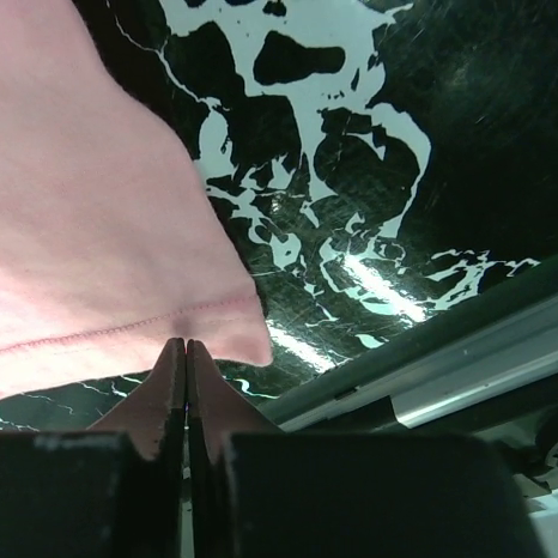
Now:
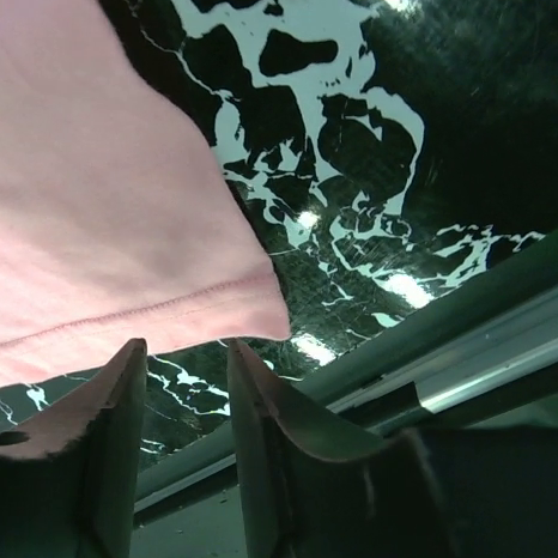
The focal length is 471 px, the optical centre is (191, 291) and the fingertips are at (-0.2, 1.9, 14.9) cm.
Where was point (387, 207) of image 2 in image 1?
[382, 230]
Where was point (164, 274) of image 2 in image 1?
[135, 294]
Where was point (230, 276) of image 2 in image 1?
[208, 297]
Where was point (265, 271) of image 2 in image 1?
[247, 293]
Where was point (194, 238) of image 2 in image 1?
[170, 258]
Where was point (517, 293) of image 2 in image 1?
[499, 312]
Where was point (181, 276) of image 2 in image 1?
[154, 296]
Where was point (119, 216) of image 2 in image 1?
[85, 232]
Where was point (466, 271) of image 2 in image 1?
[457, 295]
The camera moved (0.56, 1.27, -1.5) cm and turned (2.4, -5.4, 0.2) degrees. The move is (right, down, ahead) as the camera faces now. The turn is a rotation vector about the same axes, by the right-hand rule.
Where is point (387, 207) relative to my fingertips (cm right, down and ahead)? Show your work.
In image 1: (382, 230)
Lens distortion: small
Corrected for the turn = (382, 230) rotated by (-2.4, 5.4, -0.2) degrees = (435, 247)
Parallax in x = 435 - 387 = 48 px
Pixels from centre = 435 - 191 = 244 px
Depth = (focal length * move right - pixels from centre * move ahead) / parallax = (471 * 0.56 - 244 * (-1.5)) / 48 = (263.76 - (-366)) / 48 = 629.76 / 48 = 13.1 cm
Right of the camera = (x - centre x) * depth / focal length = (387 - 191) * 13.1 / 471 = 5.5 cm
Down from the camera = (y - centre y) * depth / focal length = (207 - 291) * 13.1 / 471 = -2.3 cm
From the fingertips = (right, down, depth) - fingertips = (5.5, -2.3, 13.1) - (-0.2, 1.9, 14.9) = (5.7, -4.2, -1.8) cm
Between the fingers? no
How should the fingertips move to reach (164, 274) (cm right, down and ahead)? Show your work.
In image 1: (135, 294)
Lens distortion: small
Corrected for the turn = (135, 294) rotated by (-2.4, 5.4, -0.2) degrees = (180, 314)
Parallax in y = 314 - 274 = 40 px
Pixels from centre = 314 - 291 = 23 px
Depth = (focal length * move down - pixels from centre * move ahead) / parallax = (471 * 1.27 - 23 * (-1.5)) / 40 = (598.17 - (-34.5)) / 40 = 632.67 / 40 = 15.8 cm
Right of the camera = (x - centre x) * depth / focal length = (164 - 191) * 15.8 / 471 = -0.9 cm
Down from the camera = (y - centre y) * depth / focal length = (274 - 291) * 15.8 / 471 = -0.6 cm
From the fingertips = (right, down, depth) - fingertips = (-0.9, -0.6, 15.8) - (-0.2, 1.9, 14.9) = (-0.7, -2.5, 0.9) cm
Between the fingers? no
